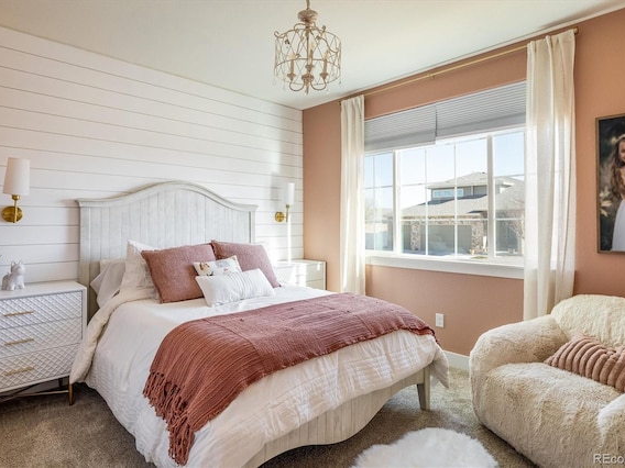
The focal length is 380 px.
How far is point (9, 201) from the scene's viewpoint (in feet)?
8.60

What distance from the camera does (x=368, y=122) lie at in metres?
3.82

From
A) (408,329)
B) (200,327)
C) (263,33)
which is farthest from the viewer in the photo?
(263,33)

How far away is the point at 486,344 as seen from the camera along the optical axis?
2184 millimetres

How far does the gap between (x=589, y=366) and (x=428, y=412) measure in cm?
94

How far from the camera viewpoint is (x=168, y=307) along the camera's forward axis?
2.40 m

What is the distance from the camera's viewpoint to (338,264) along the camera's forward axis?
4.09m

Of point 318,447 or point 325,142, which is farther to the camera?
point 325,142

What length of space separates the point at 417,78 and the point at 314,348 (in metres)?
2.70

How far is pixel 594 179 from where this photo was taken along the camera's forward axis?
248 centimetres

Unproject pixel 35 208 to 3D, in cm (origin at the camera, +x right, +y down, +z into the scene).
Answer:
(-199, -19, 272)

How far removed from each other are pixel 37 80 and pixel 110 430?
8.04 ft

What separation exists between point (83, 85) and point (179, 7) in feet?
3.73

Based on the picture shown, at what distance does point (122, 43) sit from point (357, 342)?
273 centimetres

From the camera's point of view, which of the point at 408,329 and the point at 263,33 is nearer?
the point at 408,329

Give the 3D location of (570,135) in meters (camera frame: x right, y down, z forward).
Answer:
(1.73, -0.66, 2.54)

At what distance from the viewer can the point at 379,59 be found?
3.13 meters

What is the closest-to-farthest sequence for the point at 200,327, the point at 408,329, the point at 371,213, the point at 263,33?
the point at 200,327 → the point at 408,329 → the point at 263,33 → the point at 371,213

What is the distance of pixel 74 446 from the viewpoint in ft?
6.63

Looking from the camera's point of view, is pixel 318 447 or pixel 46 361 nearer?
pixel 318 447

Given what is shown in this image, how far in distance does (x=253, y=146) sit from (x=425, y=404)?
291 cm

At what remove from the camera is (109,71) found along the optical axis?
305cm

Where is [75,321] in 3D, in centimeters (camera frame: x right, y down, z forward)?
(-157, 58, 251)
